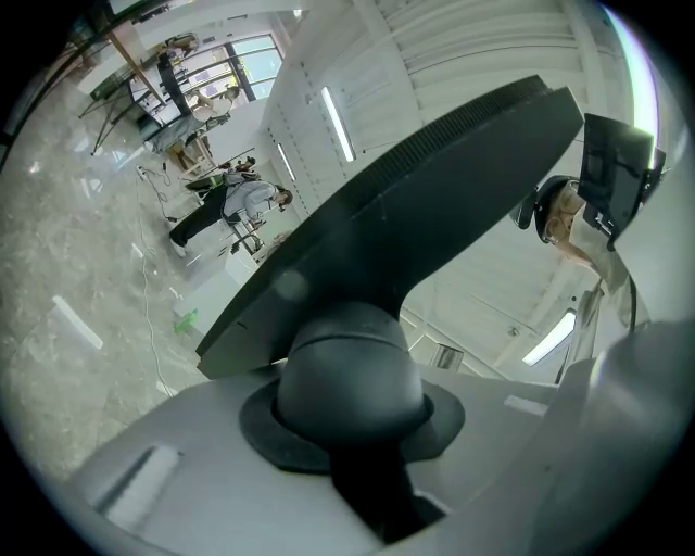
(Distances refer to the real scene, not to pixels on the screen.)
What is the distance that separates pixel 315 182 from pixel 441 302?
454.0 cm

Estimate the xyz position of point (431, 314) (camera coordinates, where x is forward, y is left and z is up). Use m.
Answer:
(3.491, -1.974, -0.872)

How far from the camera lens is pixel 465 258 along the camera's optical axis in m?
1.985

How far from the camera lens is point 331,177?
3547 mm

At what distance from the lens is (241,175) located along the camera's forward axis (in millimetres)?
1388

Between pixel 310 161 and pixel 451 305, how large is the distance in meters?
4.837

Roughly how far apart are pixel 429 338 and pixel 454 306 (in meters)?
1.139

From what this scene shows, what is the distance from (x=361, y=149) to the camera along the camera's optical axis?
2.286 metres

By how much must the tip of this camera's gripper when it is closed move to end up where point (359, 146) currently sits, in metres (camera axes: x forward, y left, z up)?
(2.133, -0.214, 2.185)

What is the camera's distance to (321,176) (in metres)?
3.865

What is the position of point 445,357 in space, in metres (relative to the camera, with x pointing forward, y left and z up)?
(0.129, -0.092, -0.075)

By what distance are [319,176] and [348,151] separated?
2.194m

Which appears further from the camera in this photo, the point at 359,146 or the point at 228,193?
the point at 359,146

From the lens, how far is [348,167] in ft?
9.393

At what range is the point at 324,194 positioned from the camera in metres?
4.465

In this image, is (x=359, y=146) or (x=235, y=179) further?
(x=359, y=146)

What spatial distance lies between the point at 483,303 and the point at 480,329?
62.9cm

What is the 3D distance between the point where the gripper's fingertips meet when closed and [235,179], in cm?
200.7

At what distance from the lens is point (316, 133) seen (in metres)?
2.803

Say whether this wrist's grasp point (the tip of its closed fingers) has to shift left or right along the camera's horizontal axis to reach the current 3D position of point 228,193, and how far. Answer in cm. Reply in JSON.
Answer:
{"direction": "left", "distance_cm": 123.1}

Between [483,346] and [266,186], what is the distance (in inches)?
164.34

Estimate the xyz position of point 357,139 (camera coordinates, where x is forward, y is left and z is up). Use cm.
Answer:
(218.6, -18.5, 222.3)

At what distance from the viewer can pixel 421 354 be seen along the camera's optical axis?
3.253 m
